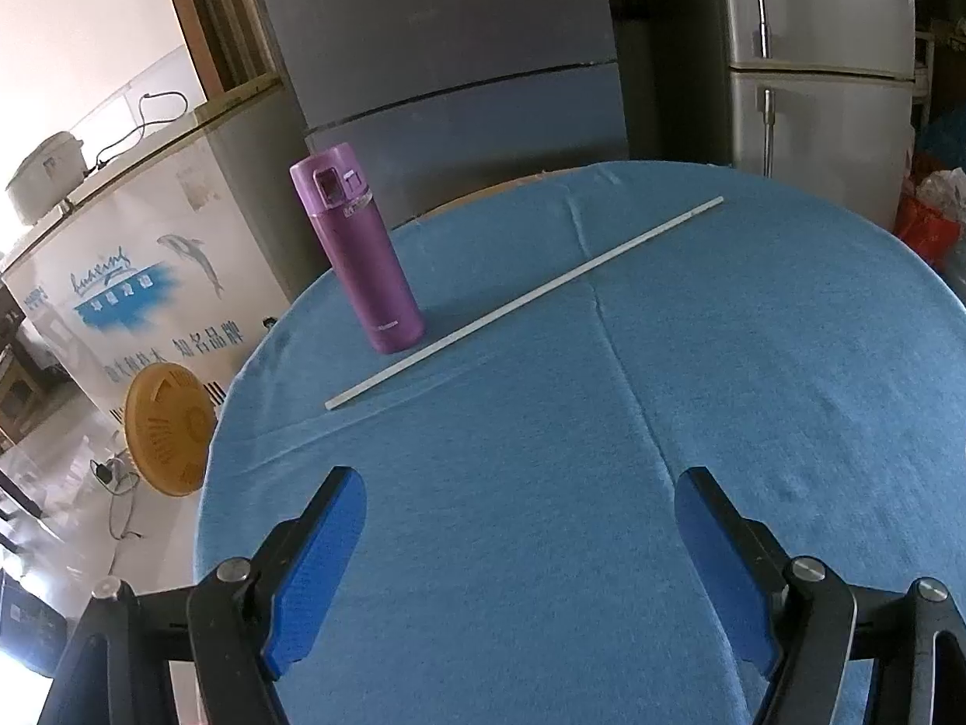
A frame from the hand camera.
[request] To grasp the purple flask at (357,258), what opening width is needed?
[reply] It's about 6.3 cm across.
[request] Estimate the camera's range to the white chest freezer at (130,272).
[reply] The white chest freezer at (130,272) sits about 93.6 cm away.
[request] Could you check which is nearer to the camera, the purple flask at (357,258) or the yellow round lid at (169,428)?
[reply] It looks like the purple flask is nearer.
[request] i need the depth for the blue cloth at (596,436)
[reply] Approximately 38.1 cm.
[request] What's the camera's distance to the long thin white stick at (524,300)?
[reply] The long thin white stick at (524,300) sits about 52.4 cm away.
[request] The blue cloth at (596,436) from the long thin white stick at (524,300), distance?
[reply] 19.7 cm
